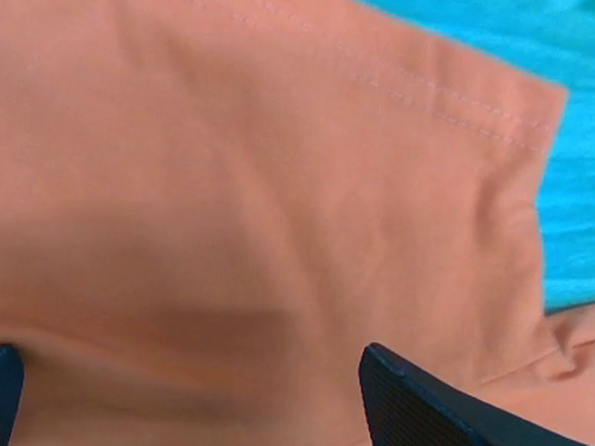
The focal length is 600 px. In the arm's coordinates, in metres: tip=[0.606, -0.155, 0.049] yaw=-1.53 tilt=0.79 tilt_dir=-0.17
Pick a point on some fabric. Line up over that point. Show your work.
Fabric: at (227, 177)
Where the gripper would land: (177, 342)
Error right in the picture ≈ 0.014 m
Error up in the picture ≈ 0.045 m
Picture right, in the arm's axes = (cos(yaw), sin(yaw)) = (cos(-1.53), sin(-1.53)) = (0.041, -0.999)
Picture up, in the arm's axes = (-sin(yaw), cos(yaw)) = (0.999, 0.041)
Move = error right × picture right + error up × picture up = 0.014 × (0.041, -0.999) + 0.045 × (0.999, 0.041) = (0.046, -0.012) m
New position = tip + move = (0.606, -0.155) + (0.046, -0.012) = (0.652, -0.167) m
Length of the move = √(0.046² + (-0.012)²) = 0.048 m
Lined up before the move (within 0.02 m)? 0.048 ≥ 0.02, so no
